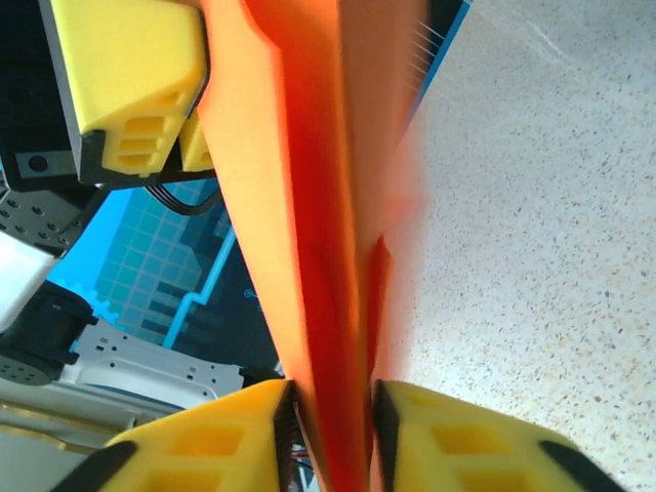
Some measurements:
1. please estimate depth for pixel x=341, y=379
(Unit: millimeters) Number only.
84
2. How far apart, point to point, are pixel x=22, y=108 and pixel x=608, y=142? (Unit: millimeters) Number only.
401
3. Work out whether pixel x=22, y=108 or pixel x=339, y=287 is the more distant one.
pixel x=22, y=108
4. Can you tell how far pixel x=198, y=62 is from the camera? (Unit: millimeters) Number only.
89
